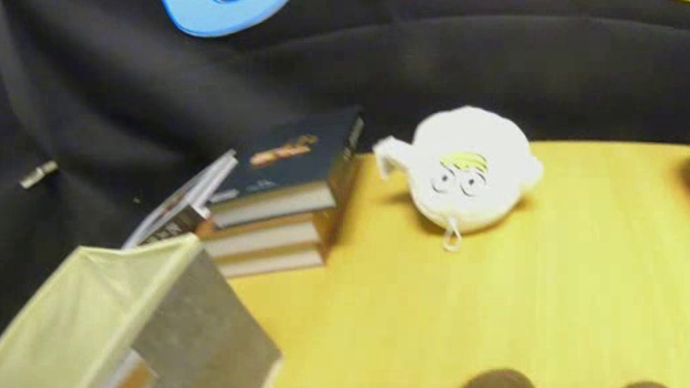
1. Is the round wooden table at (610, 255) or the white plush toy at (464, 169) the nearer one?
The round wooden table
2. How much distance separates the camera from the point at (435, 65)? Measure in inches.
29.8 inches
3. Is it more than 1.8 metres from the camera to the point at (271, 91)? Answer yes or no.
No
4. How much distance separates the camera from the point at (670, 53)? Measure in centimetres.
60.1 centimetres
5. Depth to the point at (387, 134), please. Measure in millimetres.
855 millimetres
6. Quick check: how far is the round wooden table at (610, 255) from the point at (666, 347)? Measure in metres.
0.142 metres
